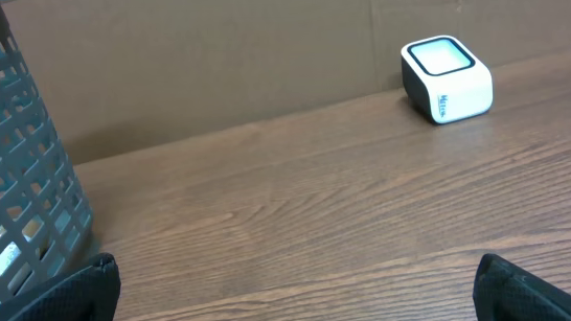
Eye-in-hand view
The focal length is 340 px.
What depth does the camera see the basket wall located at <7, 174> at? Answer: roughly 28.4 cm
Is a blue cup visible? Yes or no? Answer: no
